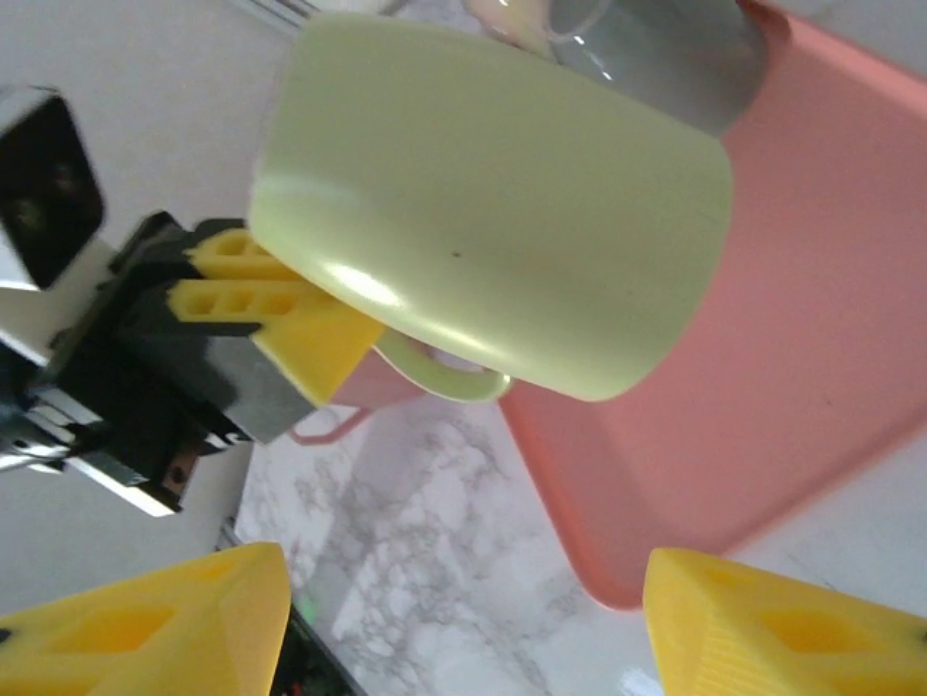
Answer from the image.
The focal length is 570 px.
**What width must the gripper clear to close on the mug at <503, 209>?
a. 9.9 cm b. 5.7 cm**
a. 9.9 cm

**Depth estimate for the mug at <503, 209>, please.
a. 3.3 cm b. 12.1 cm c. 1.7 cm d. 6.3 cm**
b. 12.1 cm

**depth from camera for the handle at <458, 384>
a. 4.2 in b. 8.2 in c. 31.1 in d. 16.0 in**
b. 8.2 in

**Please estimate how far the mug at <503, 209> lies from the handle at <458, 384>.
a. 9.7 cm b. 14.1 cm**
a. 9.7 cm

